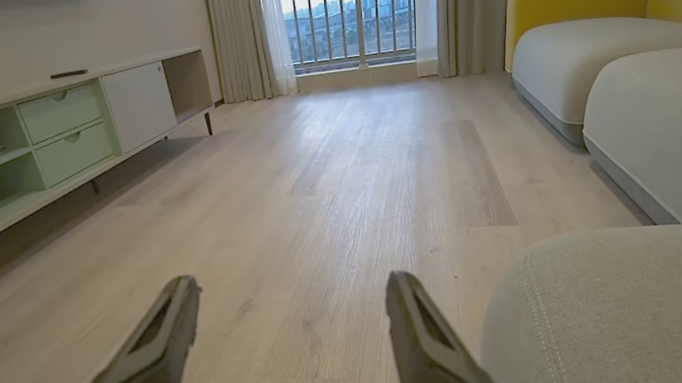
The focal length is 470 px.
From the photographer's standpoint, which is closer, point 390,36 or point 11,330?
point 11,330

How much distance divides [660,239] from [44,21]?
234.1 cm

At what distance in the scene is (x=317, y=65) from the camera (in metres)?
4.013

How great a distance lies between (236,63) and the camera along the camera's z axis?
3.759 metres

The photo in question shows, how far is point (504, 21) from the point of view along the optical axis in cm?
361.5

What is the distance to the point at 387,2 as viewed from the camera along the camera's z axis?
385.5 cm

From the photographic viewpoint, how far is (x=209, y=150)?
8.068 feet

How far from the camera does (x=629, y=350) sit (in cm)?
33.7

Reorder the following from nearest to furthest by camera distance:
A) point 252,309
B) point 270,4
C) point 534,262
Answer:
point 534,262, point 252,309, point 270,4

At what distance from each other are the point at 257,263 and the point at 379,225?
379mm

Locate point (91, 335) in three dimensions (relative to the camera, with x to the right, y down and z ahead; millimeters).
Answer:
(-577, 335, 1015)

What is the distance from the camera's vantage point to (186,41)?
328.4 centimetres

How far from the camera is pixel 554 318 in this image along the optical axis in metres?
0.395

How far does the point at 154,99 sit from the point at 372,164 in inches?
41.62

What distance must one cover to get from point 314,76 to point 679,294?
365.7 centimetres

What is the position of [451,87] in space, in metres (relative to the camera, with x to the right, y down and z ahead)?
(0.708, -0.673, 3.181)

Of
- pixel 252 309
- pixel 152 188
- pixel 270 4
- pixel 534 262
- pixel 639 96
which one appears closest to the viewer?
pixel 534 262

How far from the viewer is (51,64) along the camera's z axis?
1986 millimetres

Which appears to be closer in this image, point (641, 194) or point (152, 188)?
point (641, 194)

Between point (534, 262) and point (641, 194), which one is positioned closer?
point (534, 262)

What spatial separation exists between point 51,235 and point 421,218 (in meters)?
1.306

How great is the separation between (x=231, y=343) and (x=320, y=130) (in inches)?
68.72

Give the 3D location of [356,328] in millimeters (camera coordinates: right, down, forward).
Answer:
(31, 282, 959)
